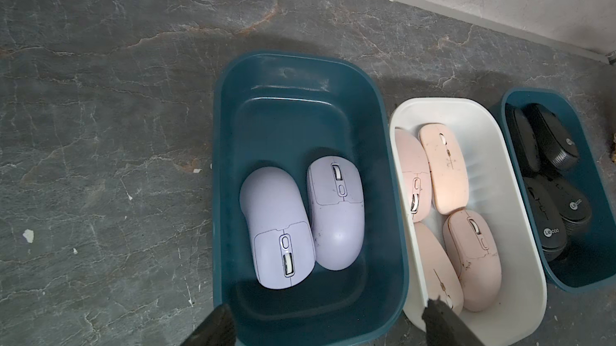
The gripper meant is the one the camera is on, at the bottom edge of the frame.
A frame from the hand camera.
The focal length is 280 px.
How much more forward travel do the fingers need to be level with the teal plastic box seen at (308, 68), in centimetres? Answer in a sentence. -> Looking down the gripper's axis, the fingertips are behind the teal plastic box seen at (308, 68) by 24.2 cm.
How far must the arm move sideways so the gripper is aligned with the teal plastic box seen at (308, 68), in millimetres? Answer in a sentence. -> Relative to the jaws, the side-to-side position of the teal plastic box seen at (308, 68) is 24 mm left.
